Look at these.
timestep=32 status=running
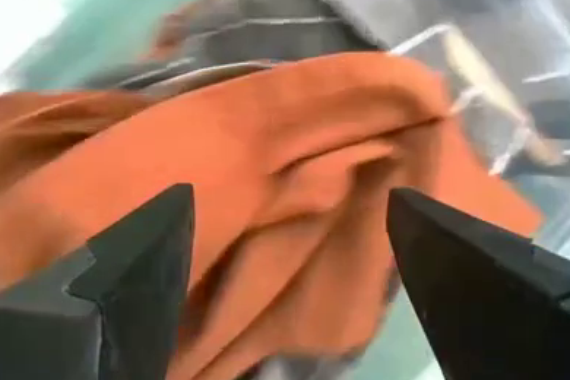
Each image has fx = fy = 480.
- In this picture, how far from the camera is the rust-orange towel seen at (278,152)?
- 0.177 m.
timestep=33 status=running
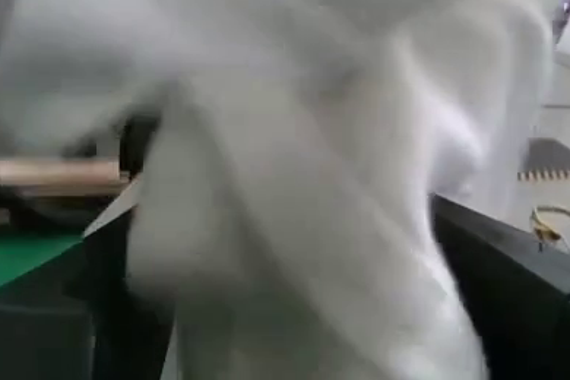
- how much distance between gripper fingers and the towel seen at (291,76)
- 0.037 m.
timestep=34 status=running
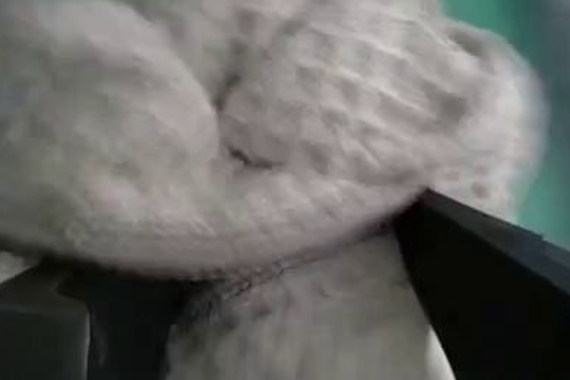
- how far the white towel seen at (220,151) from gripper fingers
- 0.031 m.
